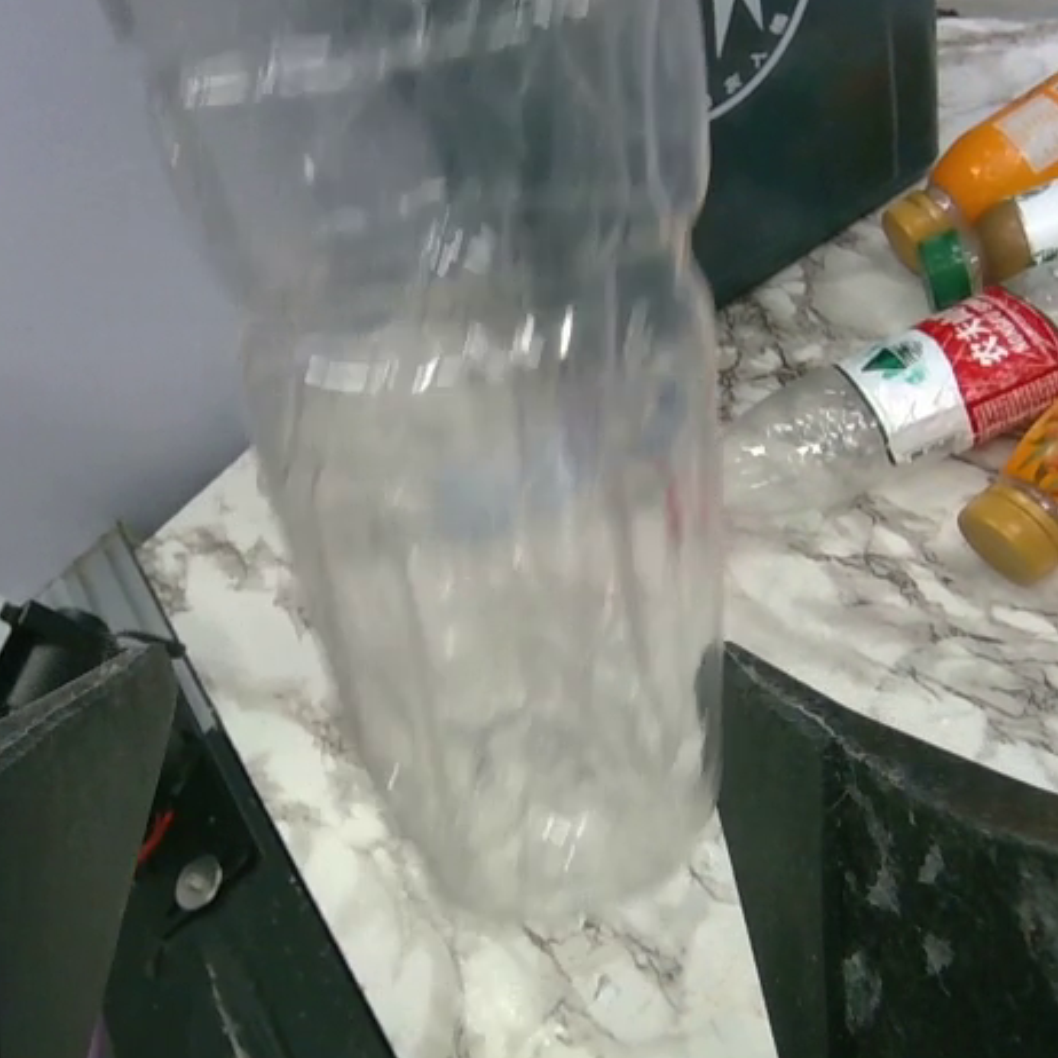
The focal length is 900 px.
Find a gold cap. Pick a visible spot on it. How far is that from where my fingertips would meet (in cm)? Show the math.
Where the fingertips would meet: at (429, 667), depth ≈ 14.9 cm
Gold cap: at (1004, 525), depth ≈ 35.2 cm
Forward = object depth - fingertip depth = 35.2 - 14.9 = 20.3 cm
Right of the fingertips ≈ 21.9 cm
Down from the fingertips ≈ -2.9 cm
Distance = √(forward² + right² + down²) = √(20.3² + 21.9² + (-2.9)²) = 30.0 cm
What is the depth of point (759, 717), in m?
0.116
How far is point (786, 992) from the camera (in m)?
0.108
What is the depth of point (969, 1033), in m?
0.070
